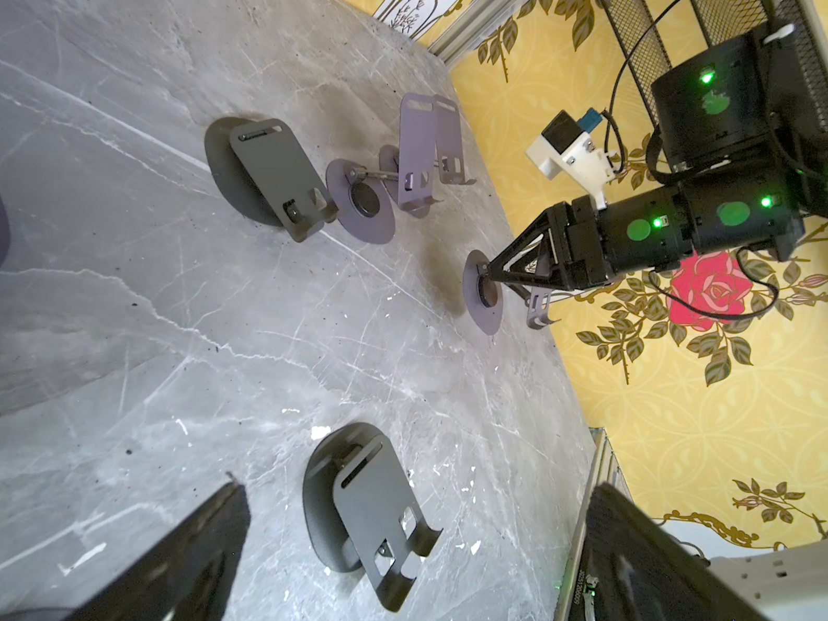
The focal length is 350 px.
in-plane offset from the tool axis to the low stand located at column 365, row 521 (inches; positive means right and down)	-1.1, 5.0
